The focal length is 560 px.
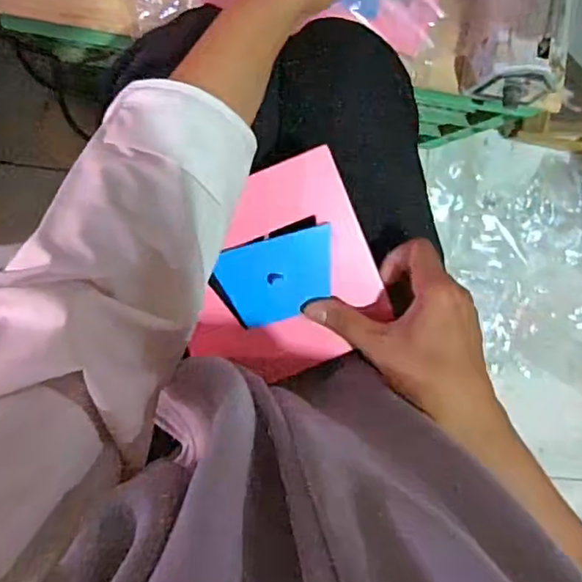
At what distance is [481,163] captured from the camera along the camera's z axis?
0.883 meters

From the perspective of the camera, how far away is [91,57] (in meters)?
0.597

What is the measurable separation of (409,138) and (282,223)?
6.11 inches

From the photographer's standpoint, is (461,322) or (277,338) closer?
(461,322)

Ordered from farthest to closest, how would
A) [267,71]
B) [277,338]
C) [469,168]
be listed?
[469,168], [277,338], [267,71]

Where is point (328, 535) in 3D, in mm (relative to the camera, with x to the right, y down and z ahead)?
(14, 87, 229)

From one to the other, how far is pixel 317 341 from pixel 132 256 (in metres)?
0.162

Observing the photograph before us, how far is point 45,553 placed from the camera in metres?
0.209

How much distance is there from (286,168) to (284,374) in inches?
5.60

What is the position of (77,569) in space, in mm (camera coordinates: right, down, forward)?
(-69, 87, 203)

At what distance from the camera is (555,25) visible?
0.467m

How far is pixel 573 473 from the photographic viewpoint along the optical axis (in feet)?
3.156

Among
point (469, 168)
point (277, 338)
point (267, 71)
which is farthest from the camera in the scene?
point (469, 168)

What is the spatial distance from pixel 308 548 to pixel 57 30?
0.490 metres

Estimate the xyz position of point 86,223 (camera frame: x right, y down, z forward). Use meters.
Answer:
(-0.104, -0.036, 0.285)

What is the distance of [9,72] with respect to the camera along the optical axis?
78.5cm

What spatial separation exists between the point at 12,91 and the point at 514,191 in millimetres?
795

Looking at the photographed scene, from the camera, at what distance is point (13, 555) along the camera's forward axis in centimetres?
20.7

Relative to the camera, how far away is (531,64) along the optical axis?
474 millimetres

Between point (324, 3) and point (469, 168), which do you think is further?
point (469, 168)

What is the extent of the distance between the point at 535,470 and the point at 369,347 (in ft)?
0.393

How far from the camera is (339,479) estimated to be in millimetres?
255
